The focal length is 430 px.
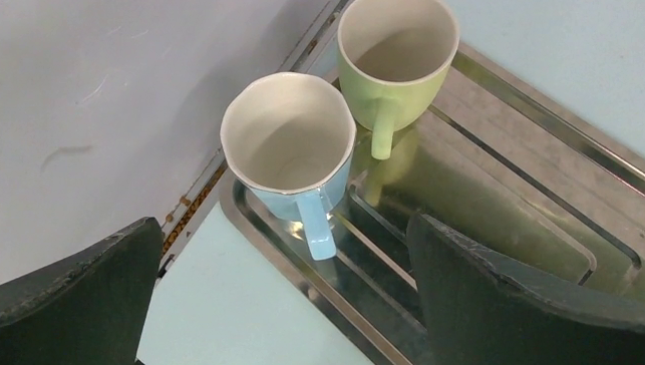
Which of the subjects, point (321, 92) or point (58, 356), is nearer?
point (58, 356)

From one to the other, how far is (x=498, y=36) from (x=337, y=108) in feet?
0.738

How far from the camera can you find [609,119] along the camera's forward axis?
38.1cm

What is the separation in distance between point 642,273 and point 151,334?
37.5cm

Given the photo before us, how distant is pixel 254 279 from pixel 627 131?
1.090 ft

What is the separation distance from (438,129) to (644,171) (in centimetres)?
16.1

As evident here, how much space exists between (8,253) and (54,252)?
0.128 feet

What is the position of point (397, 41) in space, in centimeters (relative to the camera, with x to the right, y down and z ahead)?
(5.9, -11.3, 34.7)

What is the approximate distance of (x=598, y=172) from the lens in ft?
1.196

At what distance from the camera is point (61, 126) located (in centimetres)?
24.8

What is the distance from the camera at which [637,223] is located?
35.1 cm

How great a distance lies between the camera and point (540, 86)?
0.394 m

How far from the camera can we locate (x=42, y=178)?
25.5 cm

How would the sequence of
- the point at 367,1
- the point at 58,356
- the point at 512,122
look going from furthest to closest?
the point at 512,122
the point at 367,1
the point at 58,356

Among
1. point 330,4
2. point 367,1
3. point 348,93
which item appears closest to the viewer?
point 367,1

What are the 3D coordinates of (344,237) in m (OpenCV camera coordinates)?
(0.017, 0.044, 0.355)

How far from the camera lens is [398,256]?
34.8cm

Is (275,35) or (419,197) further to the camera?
(275,35)

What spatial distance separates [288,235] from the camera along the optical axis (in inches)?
14.01

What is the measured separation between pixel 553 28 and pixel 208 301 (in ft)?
1.291

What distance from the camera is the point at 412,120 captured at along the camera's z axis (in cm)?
35.1

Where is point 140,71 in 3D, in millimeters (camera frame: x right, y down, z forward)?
(-124, -75, 282)

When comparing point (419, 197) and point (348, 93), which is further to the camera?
point (419, 197)
